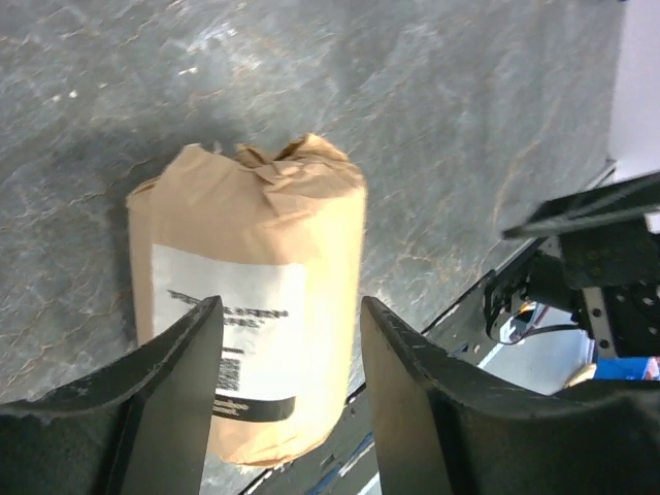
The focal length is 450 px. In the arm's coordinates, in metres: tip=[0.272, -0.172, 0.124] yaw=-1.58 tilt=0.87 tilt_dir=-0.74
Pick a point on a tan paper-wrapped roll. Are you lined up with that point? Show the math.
Tan paper-wrapped roll: pixel (245, 224)
Spot straight below the gripper: (255, 287)
Error right in the picture: about 0.000 m
Error up in the picture: about 0.023 m
Picture right, in the arm's axes = (cos(yaw), sin(yaw)) = (cos(-1.58), sin(-1.58)) = (-0.009, -1.000)
Picture up, in the arm's axes = (-sin(yaw), cos(yaw)) = (1.000, -0.009)
Move = error right * picture right + error up * picture up = 0.000 * (-0.009, -1.000) + 0.023 * (1.000, -0.009) = (0.023, 0.000) m
Goal = tip + move = (0.272, -0.172) + (0.023, 0.000) = (0.295, -0.172) m
Length of the move = sqrt(0.023^2 + 0.000^2) = 0.023 m
Lined up (within 0.02 m)? 0.023 >= 0.02, so no
